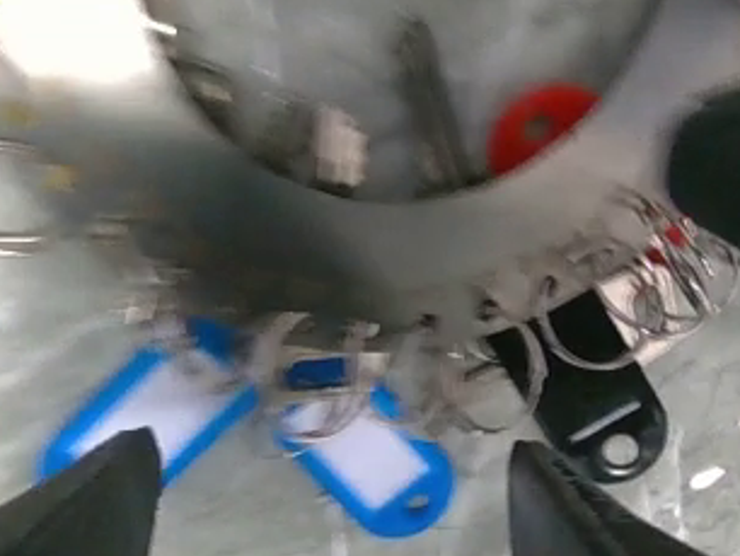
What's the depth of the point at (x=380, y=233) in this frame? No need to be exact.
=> Approximately 17 centimeters.
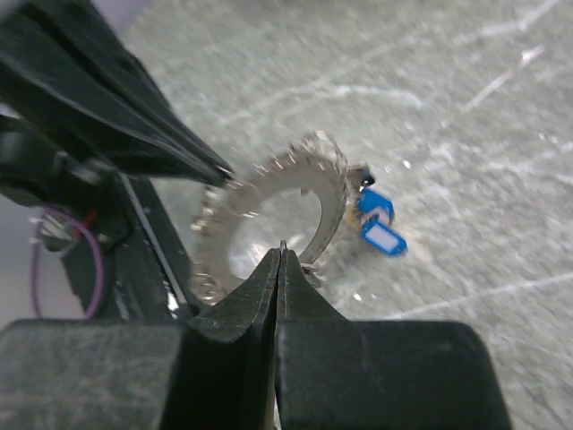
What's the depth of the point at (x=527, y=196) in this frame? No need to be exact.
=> Approximately 31 centimeters.
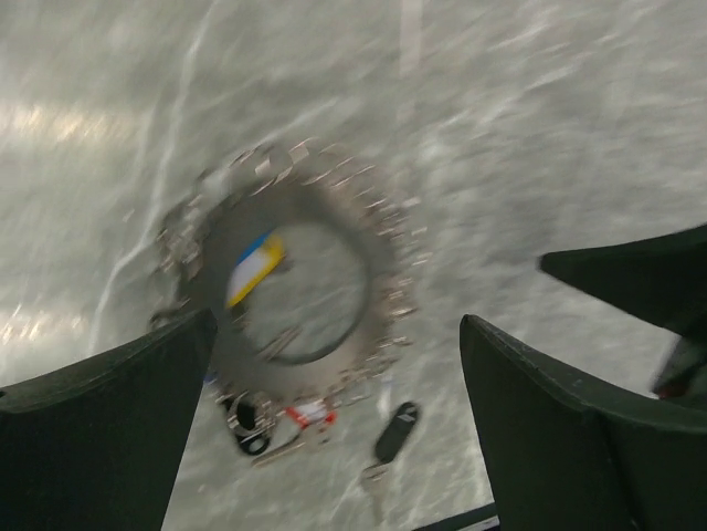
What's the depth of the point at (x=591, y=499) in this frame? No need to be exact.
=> Approximately 7 centimeters.
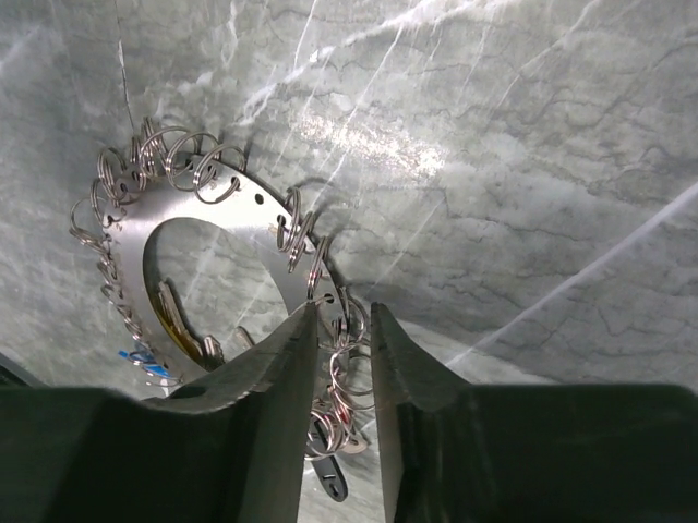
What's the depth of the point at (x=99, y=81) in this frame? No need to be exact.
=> Approximately 17 centimeters.
